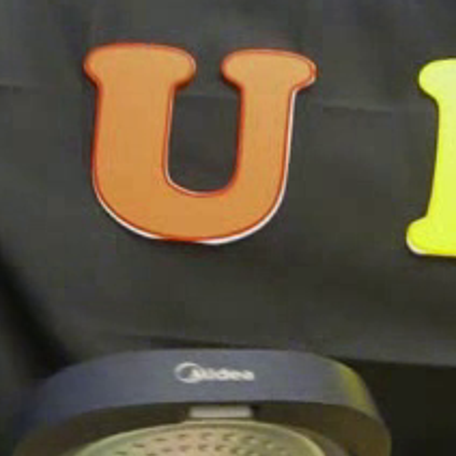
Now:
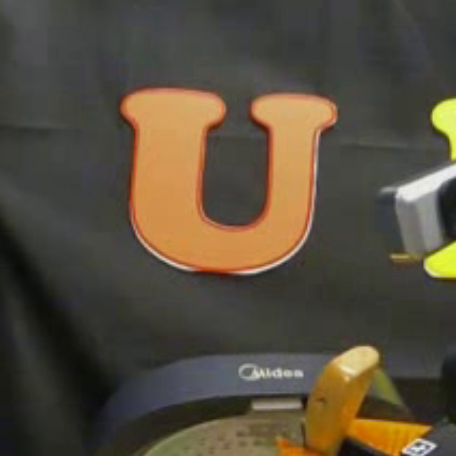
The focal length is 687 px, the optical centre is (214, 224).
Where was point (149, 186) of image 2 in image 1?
[113, 147]
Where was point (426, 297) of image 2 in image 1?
[407, 274]
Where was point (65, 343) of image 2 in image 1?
[24, 315]
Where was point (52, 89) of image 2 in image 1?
[13, 45]
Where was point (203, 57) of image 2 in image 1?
[173, 11]
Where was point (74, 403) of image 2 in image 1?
[29, 380]
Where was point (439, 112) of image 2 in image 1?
[428, 74]
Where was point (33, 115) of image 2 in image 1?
out of view
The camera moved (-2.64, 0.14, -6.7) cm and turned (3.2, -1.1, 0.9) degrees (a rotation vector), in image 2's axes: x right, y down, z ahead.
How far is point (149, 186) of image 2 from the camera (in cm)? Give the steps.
Match in image 1: (113, 147)
Lens distortion: too large to triangulate
Estimated depth ≈ 98.9 cm
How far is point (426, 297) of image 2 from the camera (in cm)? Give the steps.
Match in image 1: (407, 274)
Lens distortion: too large to triangulate
Estimated depth ≈ 93.0 cm
